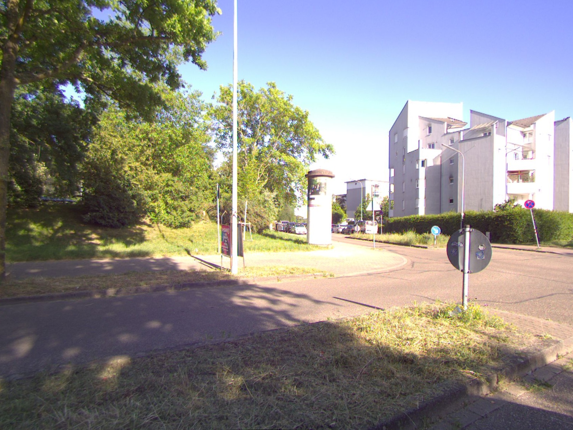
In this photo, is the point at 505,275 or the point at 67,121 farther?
the point at 67,121

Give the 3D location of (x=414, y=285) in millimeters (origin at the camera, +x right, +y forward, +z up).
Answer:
(3037, 8562, -1626)

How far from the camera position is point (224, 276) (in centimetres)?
904

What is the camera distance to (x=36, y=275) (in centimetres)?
805

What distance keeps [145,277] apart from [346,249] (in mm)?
11318

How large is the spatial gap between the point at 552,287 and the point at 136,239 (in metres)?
16.1

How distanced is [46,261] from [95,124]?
7195mm

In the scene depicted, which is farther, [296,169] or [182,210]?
[296,169]

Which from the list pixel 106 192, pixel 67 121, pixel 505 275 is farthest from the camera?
pixel 106 192

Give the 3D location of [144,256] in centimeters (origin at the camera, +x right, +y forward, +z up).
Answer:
(-518, 1258, -145)

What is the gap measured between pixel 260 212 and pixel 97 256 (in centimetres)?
1385

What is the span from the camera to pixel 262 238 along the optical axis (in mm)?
20345

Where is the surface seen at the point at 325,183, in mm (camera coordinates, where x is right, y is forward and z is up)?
(2098, 19393, 1664)

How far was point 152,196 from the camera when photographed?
21804mm

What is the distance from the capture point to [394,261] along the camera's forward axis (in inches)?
570

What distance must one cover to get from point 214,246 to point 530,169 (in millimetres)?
47209

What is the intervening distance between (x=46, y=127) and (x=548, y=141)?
2284 inches

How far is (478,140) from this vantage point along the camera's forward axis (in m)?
45.5

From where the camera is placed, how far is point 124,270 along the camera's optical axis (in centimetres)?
928

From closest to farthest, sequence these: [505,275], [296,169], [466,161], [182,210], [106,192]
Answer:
1. [505,275]
2. [106,192]
3. [182,210]
4. [296,169]
5. [466,161]

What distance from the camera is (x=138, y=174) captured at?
729 inches

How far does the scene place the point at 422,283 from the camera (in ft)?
29.5

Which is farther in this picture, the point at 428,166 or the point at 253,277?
the point at 428,166
